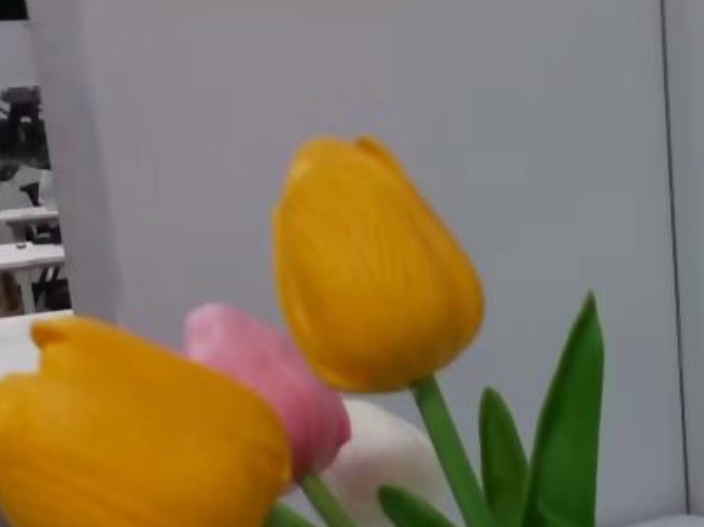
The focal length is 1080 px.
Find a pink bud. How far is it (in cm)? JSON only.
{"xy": [231, 341], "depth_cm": 22.8}
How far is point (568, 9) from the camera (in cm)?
75.5
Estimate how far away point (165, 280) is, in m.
0.683
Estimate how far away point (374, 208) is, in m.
0.187
